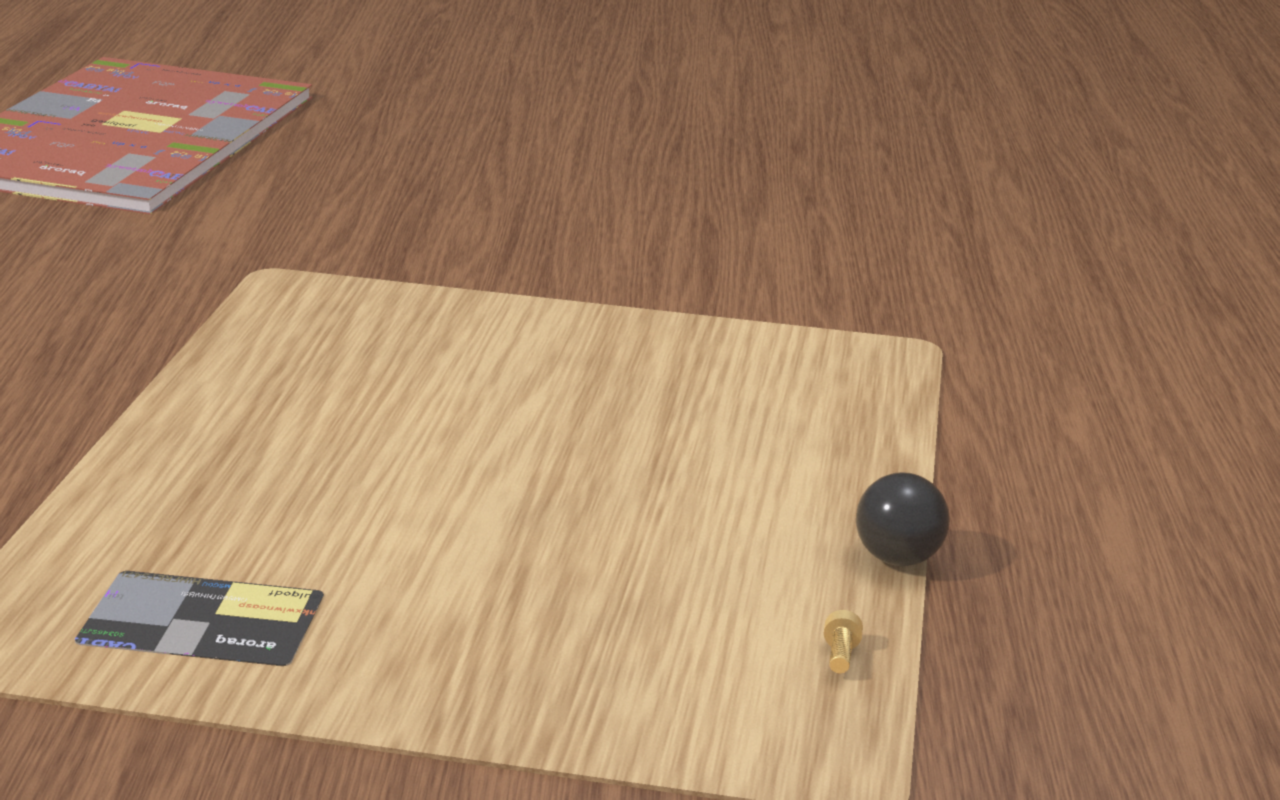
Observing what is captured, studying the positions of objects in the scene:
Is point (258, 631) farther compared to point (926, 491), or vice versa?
point (926, 491)

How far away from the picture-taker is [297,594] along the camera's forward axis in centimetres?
79.7

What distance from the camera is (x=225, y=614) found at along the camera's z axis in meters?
0.782

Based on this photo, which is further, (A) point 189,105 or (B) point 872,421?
(A) point 189,105

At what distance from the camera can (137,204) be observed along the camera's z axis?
1.163 metres

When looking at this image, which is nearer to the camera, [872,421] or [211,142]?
[872,421]

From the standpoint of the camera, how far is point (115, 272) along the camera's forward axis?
1.084 metres

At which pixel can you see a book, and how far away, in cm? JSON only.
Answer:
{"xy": [135, 131], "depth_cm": 126.0}

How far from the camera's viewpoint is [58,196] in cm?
117.6

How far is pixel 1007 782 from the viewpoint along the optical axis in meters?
0.712

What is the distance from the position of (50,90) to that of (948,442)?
2.307 ft

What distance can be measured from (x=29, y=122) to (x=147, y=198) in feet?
0.530

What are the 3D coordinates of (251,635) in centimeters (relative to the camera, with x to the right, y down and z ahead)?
(-15.2, 9.2, 76.9)

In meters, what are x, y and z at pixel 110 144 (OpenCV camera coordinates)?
(-0.334, -0.161, 1.236)

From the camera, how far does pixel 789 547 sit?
84.9cm

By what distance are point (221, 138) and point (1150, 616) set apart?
0.700 m

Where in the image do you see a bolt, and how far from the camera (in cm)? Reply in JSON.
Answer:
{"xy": [842, 637], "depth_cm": 76.8}

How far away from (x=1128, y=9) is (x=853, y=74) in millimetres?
337

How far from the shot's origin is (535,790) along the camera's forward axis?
0.696 m
